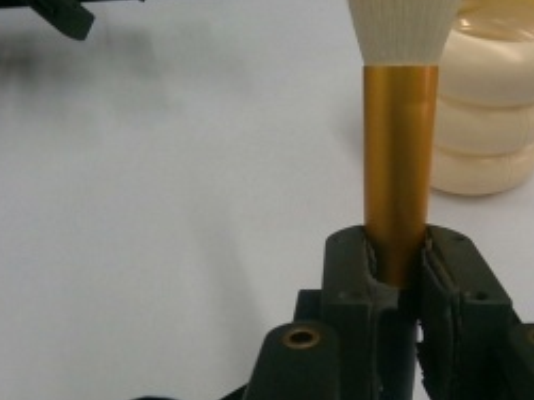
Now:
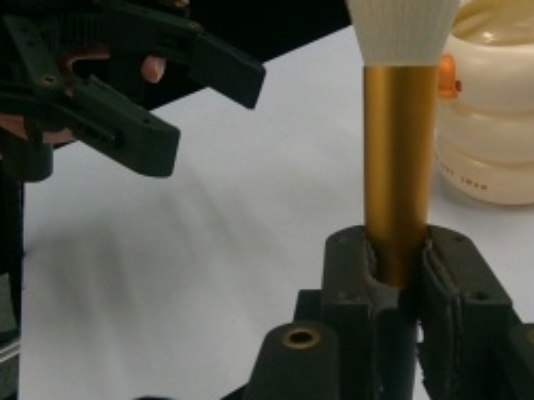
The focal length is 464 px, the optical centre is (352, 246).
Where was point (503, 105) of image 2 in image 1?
[455, 92]
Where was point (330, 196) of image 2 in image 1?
[281, 137]
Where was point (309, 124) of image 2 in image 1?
[283, 61]
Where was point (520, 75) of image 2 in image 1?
[477, 68]
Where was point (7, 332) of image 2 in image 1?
out of view
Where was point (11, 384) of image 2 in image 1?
out of view
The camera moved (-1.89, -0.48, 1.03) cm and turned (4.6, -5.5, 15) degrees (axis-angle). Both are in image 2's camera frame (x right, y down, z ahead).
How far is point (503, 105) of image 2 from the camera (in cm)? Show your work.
In image 1: (455, 92)
Lens distortion: small
Without the rotation = (455, 92) rotated by (-4.6, 5.5, -15) degrees = (460, 102)
Shift in x = 460 - 503 = -43 px
Pixels from centre = 460 - 352 = 108 px
Depth = (focal length × move right - pixels from centre × move ahead) / shift = (464 × (-1.89) - 108 × 1.03) / (-43) = (-876.96 - 111.24) / (-43) = -988.2 / (-43) = 23.0 cm
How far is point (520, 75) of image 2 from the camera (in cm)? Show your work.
In image 1: (477, 68)
Lens distortion: small
Without the rotation = (477, 68) rotated by (-4.6, 5.5, -15) degrees = (475, 74)
Shift in x = 475 - 520 = -45 px
Pixels from centre = 475 - 352 = 123 px
Depth = (focal length × move right - pixels from centre × move ahead) / shift = (464 × (-1.89) - 123 × 1.03) / (-45) = (-876.96 - 126.69) / (-45) = -1003.65 / (-45) = 22.3 cm
